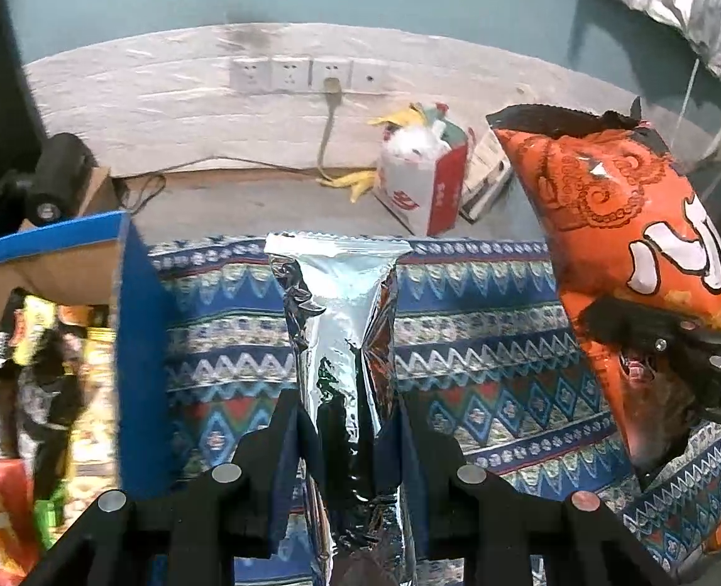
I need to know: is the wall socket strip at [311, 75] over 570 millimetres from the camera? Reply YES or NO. YES
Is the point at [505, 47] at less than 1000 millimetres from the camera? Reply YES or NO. YES
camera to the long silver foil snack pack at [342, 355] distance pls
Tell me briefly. Its depth is about 111 millimetres.
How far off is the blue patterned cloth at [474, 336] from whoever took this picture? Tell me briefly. 351 millimetres.
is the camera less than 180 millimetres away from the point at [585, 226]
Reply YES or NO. YES
